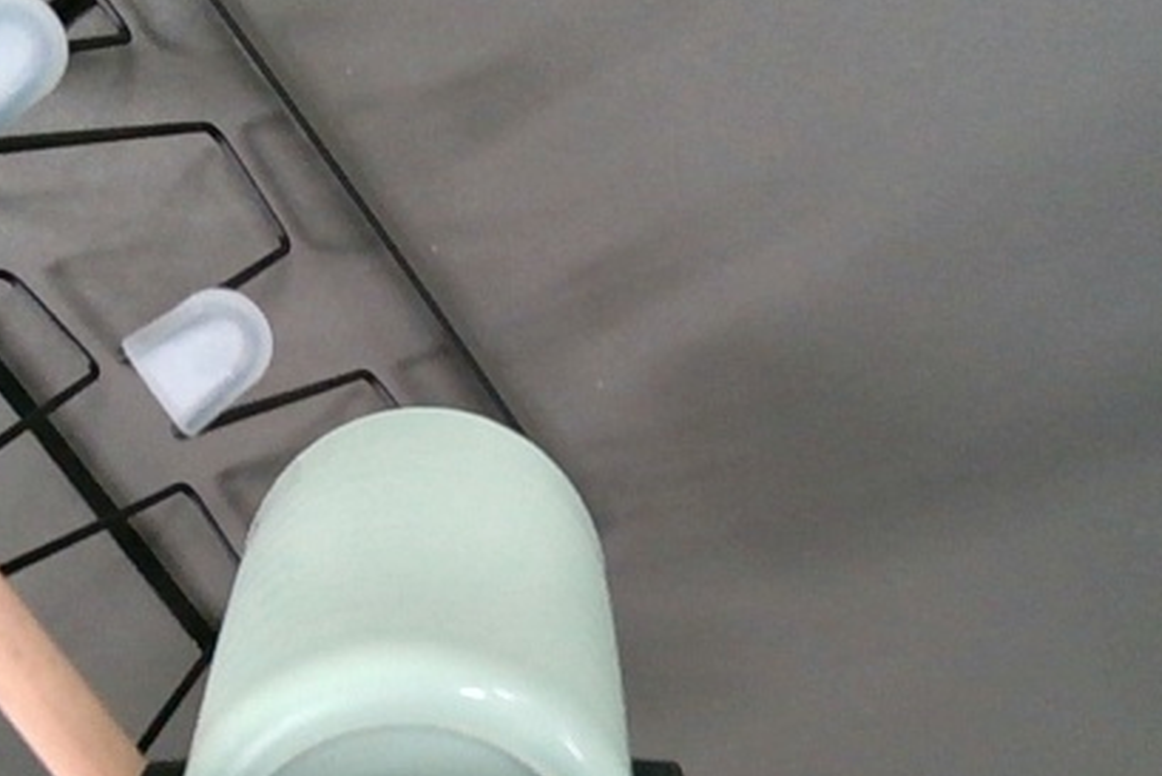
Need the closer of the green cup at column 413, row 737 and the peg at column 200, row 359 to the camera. green cup
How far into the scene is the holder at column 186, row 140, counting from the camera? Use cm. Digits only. 33.8
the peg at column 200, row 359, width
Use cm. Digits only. 2.5
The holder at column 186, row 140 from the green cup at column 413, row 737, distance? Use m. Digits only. 0.261
